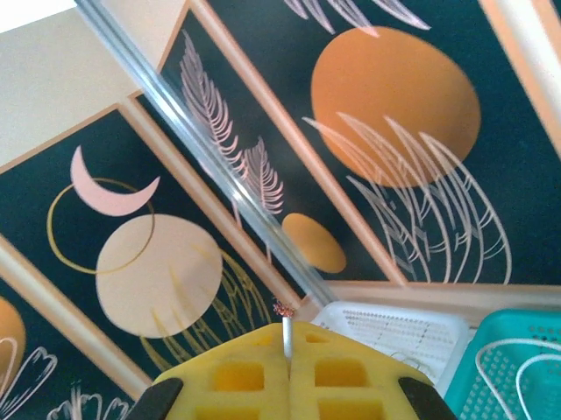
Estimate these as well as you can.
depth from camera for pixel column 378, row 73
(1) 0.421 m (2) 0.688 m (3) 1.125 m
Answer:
1
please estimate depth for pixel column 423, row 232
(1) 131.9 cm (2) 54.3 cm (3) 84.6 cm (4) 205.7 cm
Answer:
2
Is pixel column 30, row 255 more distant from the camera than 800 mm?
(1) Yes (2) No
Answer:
2
